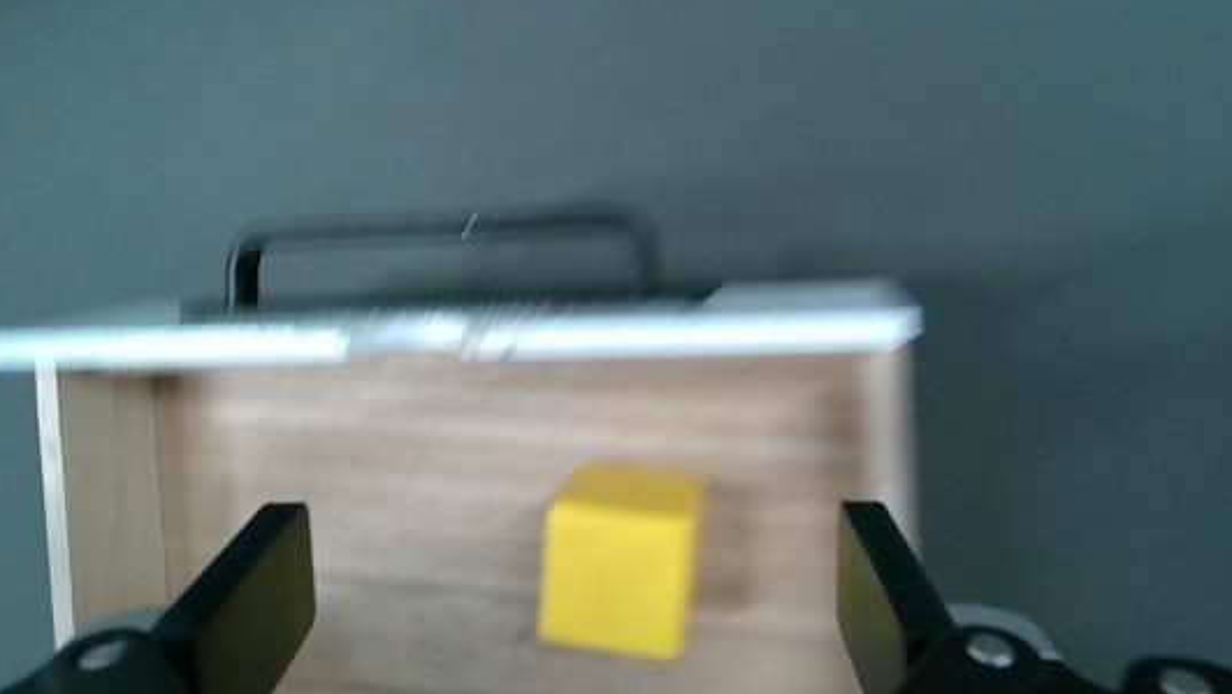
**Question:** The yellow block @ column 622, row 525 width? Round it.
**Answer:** Something like 0.05 m.

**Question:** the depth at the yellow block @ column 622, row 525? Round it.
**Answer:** Maybe 0.30 m.

